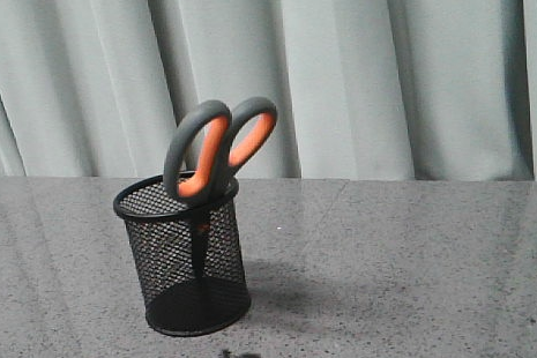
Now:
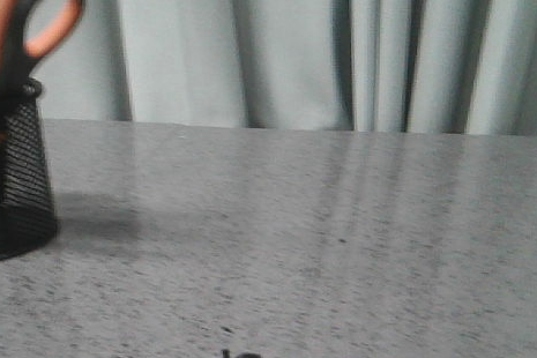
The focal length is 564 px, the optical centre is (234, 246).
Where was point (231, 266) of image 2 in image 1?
[416, 347]
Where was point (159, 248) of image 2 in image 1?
[344, 325]
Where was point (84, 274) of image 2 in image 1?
[279, 351]
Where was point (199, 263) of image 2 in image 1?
[384, 343]
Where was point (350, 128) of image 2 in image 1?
[530, 177]
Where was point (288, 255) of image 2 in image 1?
[474, 337]
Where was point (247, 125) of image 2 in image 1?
[416, 177]
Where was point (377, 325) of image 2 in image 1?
out of view
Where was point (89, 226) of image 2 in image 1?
[276, 299]
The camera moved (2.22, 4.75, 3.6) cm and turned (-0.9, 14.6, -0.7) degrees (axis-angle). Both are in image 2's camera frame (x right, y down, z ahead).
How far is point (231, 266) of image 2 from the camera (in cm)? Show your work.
Match in image 1: (416, 347)
Lens distortion: small
Without the rotation = (416, 347) rotated by (0.9, -14.6, 0.7) degrees = (265, 335)
Parallax in y = 335 − 266 = 69 px
Pixels from centre = 335 − 246 = 89 px
Depth = (focal length × move down − pixels from centre × move ahead) / parallax = (564 × 4.75 − 89 × 3.6) / 69 = (2679 − 320.4) / 69 = 2358.6 / 69 = 34.2 cm
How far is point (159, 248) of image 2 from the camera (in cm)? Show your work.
Match in image 1: (344, 325)
Lens distortion: small
Without the rotation = (344, 325) rotated by (0.9, -14.6, 0.7) degrees = (198, 315)
Parallax in y = 315 − 248 = 67 px
Pixels from centre = 315 − 246 = 69 px
Depth = (focal length × move down − pixels from centre × move ahead) / parallax = (564 × 4.75 − 69 × 3.6) / 67 = (2679 − 248.4) / 67 = 2430.6 / 67 = 36.3 cm
